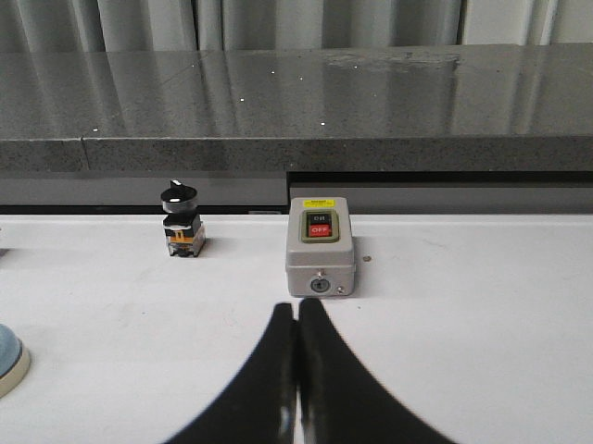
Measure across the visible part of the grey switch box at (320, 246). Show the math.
Physical size ≈ 5.5 cm
Edge pixels: (286, 246), (352, 246)
Apparent size = 352 - 286 = 66 px
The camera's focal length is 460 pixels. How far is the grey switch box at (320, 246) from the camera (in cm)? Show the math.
Distance from the camera = focal length · physical size / apparent size = 460 · 5.5 / 66 = 38.3 cm
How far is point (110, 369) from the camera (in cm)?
33.5
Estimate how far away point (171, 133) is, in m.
0.506
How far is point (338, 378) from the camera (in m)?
0.077
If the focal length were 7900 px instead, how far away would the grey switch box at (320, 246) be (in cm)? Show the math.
Distance from the camera = focal length · physical size / apparent size = 7900 · 5.5 / 66 = 658.3 cm
